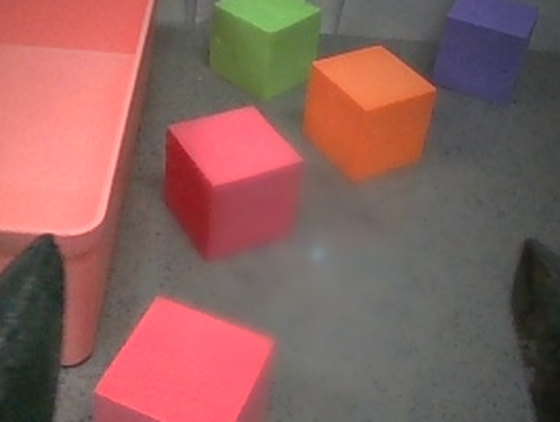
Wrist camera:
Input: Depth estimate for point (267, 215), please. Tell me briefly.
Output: Point (267, 215) lies at roughly 0.496 meters from the camera.
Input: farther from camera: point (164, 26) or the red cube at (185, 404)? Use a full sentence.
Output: Comparing the red cube at (185, 404) and point (164, 26), the more distant object is point (164, 26).
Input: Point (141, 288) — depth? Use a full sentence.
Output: From where the picture was taken, point (141, 288) is about 0.472 meters away.
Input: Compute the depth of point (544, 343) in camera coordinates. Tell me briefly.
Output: Point (544, 343) lies at roughly 0.096 meters from the camera.
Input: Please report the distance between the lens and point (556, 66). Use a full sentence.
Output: From where the picture was taken, point (556, 66) is about 0.721 meters away.
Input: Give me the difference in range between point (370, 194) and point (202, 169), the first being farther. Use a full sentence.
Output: Along the optical axis, point (370, 194) lies beyond point (202, 169) by 0.094 meters.
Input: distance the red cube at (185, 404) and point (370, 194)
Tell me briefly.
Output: Straight-line distance, the red cube at (185, 404) to point (370, 194): 0.250 meters.
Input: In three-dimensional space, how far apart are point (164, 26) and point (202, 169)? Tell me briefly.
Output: distance from point (164, 26) to point (202, 169) is roughly 0.280 meters
